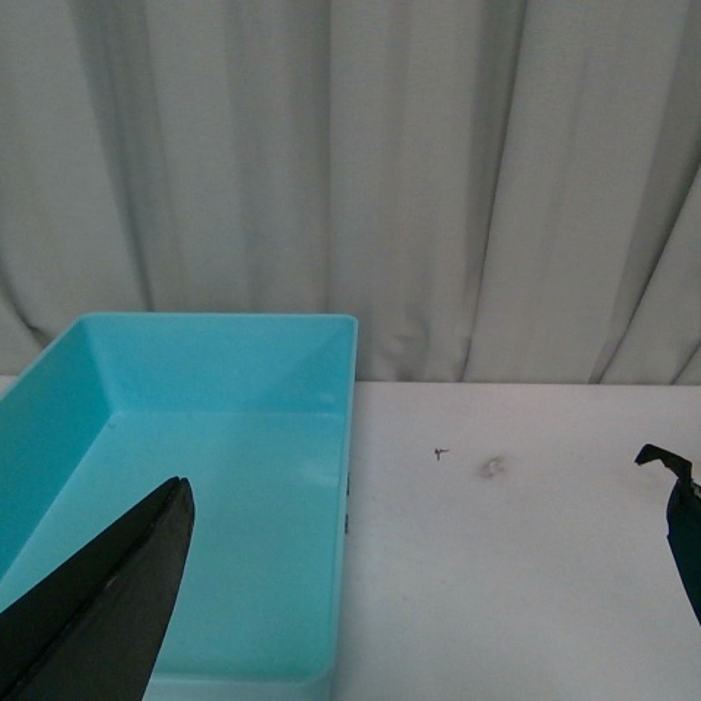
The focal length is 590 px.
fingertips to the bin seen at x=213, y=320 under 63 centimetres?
yes
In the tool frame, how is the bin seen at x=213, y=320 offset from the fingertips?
left: 13.8 centimetres, down: 15.1 centimetres, forward: 37.1 centimetres
